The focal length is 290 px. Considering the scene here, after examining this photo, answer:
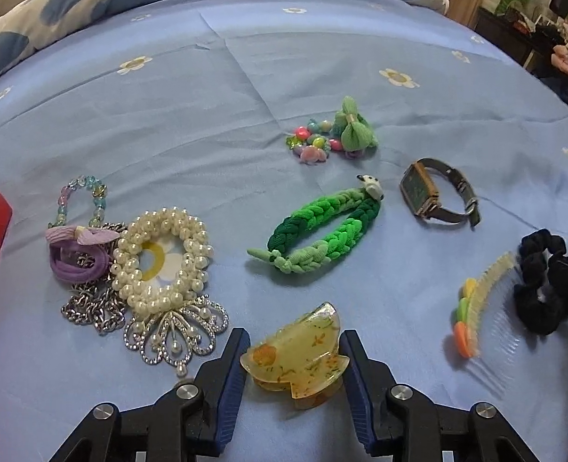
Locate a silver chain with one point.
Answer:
[93,307]

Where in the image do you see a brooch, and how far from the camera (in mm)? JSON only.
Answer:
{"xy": [176, 330], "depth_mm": 125}

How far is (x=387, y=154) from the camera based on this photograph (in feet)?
0.70

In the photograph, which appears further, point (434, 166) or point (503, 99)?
point (503, 99)

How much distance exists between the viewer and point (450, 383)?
4.41 inches

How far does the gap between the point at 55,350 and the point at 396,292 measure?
0.19 metres

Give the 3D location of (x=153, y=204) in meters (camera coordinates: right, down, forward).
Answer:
(-0.083, -0.019, 0.173)

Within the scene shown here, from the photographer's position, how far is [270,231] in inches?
6.47

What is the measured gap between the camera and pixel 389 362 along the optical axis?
12.1 cm

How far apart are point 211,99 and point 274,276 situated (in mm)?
184

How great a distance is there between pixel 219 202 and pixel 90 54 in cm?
44.3

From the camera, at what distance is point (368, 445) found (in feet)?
0.19

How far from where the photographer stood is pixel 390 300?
0.14 metres

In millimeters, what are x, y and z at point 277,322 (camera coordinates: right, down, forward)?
(-3, 43, 133)

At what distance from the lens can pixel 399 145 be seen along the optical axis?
22.3cm

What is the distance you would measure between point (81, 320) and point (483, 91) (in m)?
0.55

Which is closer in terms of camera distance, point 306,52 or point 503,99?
point 306,52

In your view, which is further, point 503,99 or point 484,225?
point 503,99

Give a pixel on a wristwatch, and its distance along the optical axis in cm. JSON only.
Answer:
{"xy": [437, 194], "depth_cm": 16.5}

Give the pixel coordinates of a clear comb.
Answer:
(477, 309)

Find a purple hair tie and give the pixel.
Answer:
(71, 255)

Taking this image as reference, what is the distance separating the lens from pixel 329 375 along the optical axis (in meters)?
0.09

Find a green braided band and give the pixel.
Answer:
(326,236)
